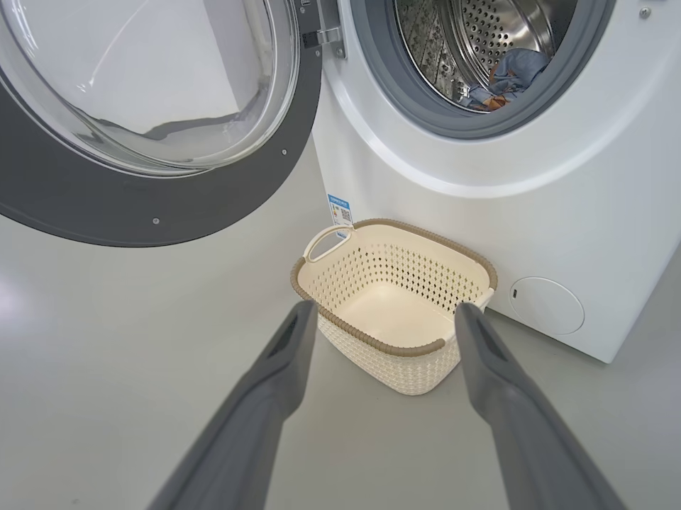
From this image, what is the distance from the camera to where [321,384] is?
1.704 feet

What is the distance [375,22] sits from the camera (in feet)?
1.505

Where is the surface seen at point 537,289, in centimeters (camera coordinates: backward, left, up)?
(-45.1, -26.8, -4.7)

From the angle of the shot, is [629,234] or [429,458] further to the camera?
[429,458]

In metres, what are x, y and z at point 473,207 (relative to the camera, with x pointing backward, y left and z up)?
(-0.459, -0.181, 0.065)

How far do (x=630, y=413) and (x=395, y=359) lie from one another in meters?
0.310

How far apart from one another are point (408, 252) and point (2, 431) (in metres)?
0.719

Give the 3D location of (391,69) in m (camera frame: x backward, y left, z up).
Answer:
(-0.477, -0.071, 0.260)

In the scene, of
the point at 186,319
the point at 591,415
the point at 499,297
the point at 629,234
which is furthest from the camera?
the point at 186,319

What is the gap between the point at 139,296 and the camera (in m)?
0.781

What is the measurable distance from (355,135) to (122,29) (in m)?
0.316

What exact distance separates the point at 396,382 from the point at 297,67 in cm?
44.1

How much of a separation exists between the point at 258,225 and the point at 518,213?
66.0 centimetres

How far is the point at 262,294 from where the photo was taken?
0.711m

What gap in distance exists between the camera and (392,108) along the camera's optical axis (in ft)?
1.626

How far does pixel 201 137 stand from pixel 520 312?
0.503m

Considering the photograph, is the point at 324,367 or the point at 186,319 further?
the point at 186,319

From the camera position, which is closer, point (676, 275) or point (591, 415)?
point (591, 415)

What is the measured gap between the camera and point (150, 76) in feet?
1.307

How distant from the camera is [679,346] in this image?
17.59 inches

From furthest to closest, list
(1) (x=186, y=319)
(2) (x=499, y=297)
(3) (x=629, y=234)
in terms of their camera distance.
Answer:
(1) (x=186, y=319), (2) (x=499, y=297), (3) (x=629, y=234)

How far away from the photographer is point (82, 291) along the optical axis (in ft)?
2.736

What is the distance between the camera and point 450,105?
481 mm
